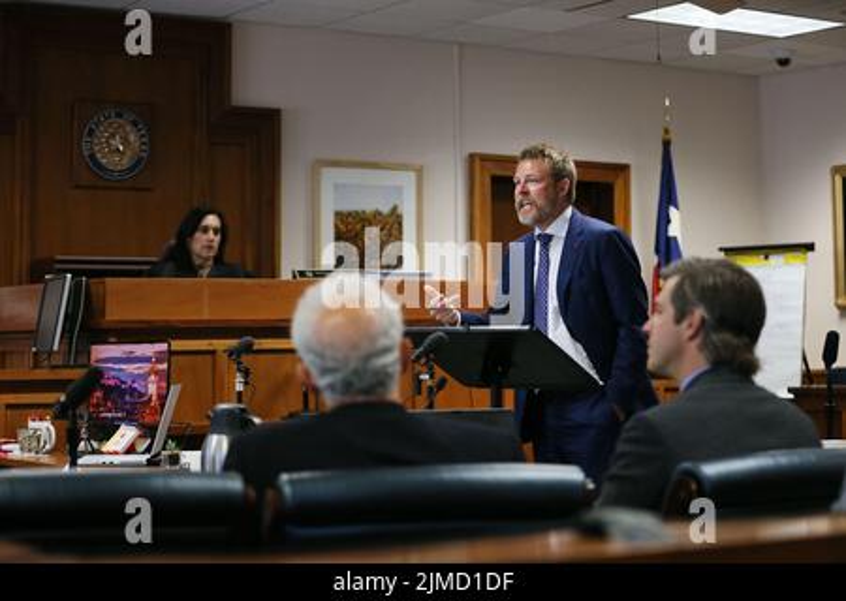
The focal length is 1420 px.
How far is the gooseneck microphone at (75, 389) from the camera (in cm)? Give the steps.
Edge pixels: (100, 368), (56, 418)
Physical span across the view ≈ 15.8 cm
Apparent span = √((100 − 56)² + (418 − 368)²) = 67 px
Depth = focal length × physical span / apparent span = 1420 × 15.8 / 67 = 334.9 cm
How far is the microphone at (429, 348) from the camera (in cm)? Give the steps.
Edge pixels: (444, 331), (414, 362)
Physical span across the view ≈ 11.3 cm
Apparent span = √((444 − 414)² + (362 − 331)²) = 43 px
Depth = focal length × physical span / apparent span = 1420 × 11.3 / 43 = 373.2 cm
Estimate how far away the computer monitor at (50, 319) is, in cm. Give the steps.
Edge pixels: (59, 274), (44, 354)
Physical span across the view ≈ 32.3 cm
Apparent span = √((59 − 44)² + (354 − 274)²) = 81 px
Depth = focal length × physical span / apparent span = 1420 × 32.3 / 81 = 566.2 cm
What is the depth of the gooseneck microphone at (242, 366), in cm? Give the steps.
Edge pixels: (245, 336), (238, 403)
Physical span across the view ≈ 21.1 cm
Apparent span = √((245 − 238)² + (403 − 336)²) = 67 px
Depth = focal length × physical span / apparent span = 1420 × 21.1 / 67 = 447.2 cm
